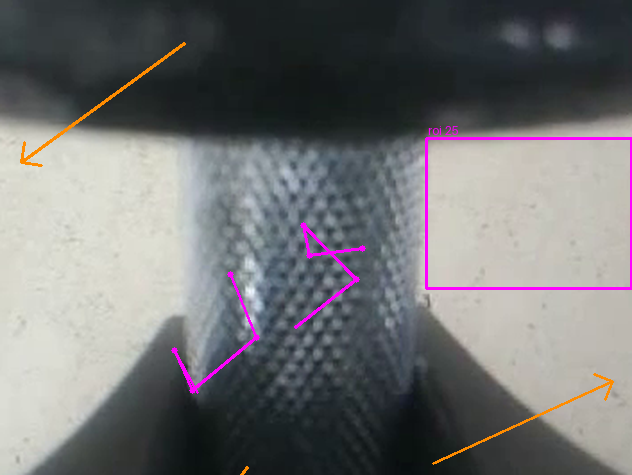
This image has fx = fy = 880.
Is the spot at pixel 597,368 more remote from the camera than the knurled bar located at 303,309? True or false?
True.
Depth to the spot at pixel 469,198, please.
21.3 cm.
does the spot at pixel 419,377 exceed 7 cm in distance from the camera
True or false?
True.
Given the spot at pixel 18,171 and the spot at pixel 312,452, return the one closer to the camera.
The spot at pixel 312,452.
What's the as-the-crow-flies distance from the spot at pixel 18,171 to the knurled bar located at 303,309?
20.6 cm.
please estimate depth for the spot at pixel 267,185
8.7 cm.
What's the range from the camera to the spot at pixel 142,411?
9.5 cm.
